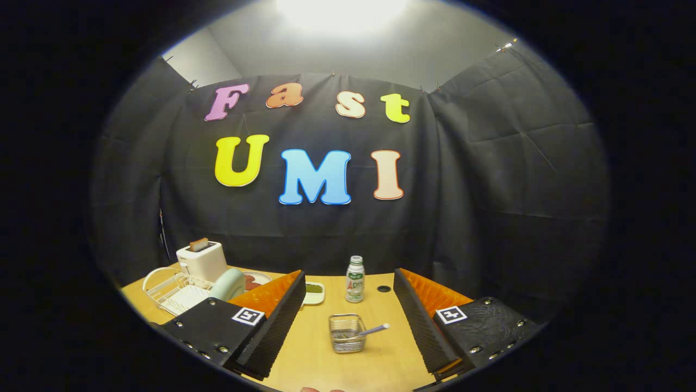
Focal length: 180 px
Question: What's the range from the camera to point (470, 96)?
Answer: 659 millimeters

Question: What is the range offset of point (340, 218) behind the small shallow dish at pixel (313, 296)?
Answer: 343 millimeters

Question: Give me the range from the camera to point (503, 194).
Answer: 557 millimeters

Question: depth check: point (441, 206) vs point (206, 201), which is farther
Answer: point (441, 206)

